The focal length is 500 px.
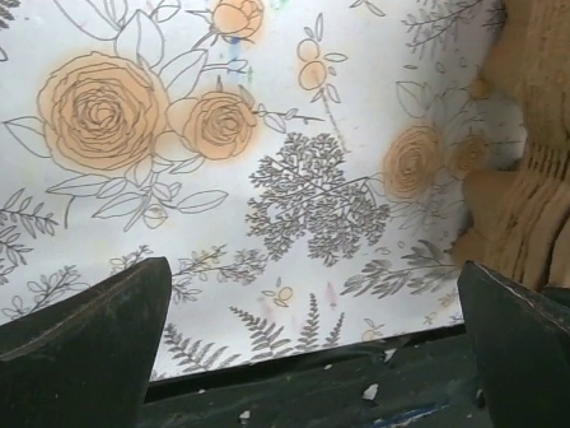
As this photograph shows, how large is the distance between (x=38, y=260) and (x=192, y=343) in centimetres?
7.6

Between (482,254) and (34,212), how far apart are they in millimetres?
213

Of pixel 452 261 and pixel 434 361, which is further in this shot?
pixel 434 361

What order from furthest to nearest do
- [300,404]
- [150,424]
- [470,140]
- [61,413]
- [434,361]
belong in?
[434,361] > [300,404] > [470,140] > [150,424] > [61,413]

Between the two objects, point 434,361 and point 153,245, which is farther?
point 434,361

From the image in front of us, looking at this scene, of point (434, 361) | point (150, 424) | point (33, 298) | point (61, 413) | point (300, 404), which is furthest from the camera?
point (434, 361)

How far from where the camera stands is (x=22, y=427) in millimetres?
80

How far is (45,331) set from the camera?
0.092m

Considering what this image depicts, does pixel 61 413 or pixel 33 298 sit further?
pixel 33 298

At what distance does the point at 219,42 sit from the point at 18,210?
0.285 feet

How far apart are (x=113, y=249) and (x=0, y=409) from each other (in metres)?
0.116

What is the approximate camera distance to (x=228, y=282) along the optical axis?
220 mm

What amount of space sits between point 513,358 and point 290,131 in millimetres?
127

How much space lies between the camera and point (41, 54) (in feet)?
0.498

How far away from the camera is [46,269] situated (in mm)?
178

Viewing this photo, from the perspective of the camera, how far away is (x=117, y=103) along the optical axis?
0.168 meters

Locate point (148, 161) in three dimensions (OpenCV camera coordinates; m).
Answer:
(-0.048, -0.019, 0.181)

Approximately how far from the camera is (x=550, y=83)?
191 mm

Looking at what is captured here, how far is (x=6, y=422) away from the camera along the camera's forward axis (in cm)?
7.6

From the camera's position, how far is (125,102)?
0.169m

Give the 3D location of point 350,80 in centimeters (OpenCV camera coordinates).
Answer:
(2.8, -5.6, 20.9)

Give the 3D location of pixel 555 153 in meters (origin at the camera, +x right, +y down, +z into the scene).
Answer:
(0.116, -0.026, 0.205)

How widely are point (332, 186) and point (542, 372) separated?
143 mm
